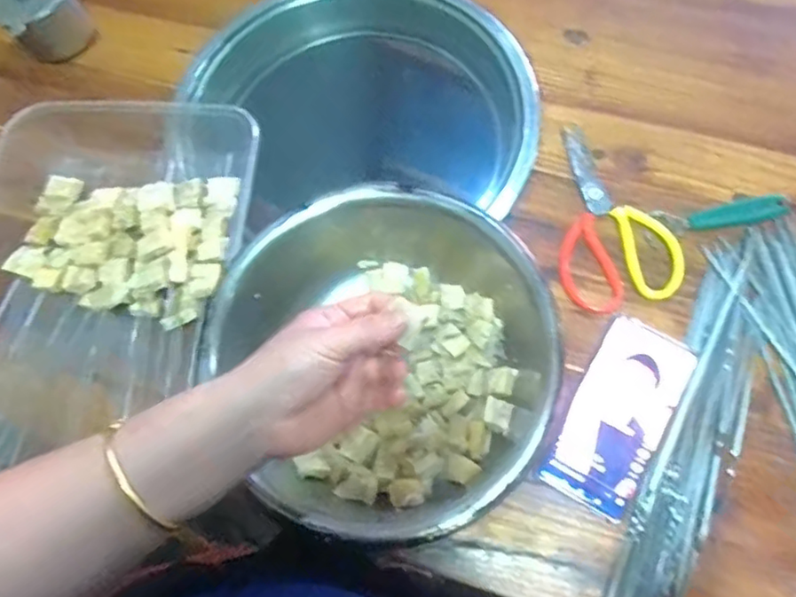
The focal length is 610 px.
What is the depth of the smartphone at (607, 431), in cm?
52.4
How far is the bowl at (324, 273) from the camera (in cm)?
50.2
